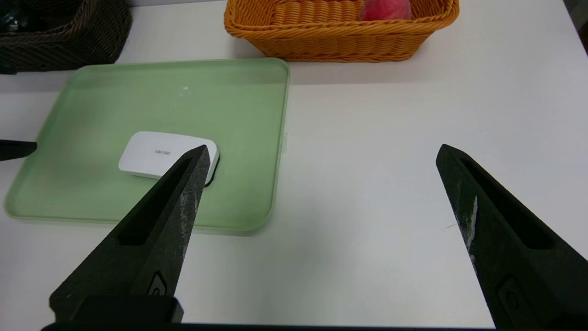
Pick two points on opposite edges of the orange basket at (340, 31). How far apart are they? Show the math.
Physical size ≈ 25.6 cm
Edge pixels: (227, 31), (435, 31)
Size in the image = 435 - 227 = 208 px
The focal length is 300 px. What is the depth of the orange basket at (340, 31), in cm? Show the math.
Distance = focal length × physical size / size in the image = 300 × 25.6 / 208 = 36.9 cm
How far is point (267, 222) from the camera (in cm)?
35.4
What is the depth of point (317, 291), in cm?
31.4
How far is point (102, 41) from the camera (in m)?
0.471
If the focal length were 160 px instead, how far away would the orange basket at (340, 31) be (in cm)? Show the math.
Distance = focal length × physical size / size in the image = 160 × 25.6 / 208 = 19.7 cm
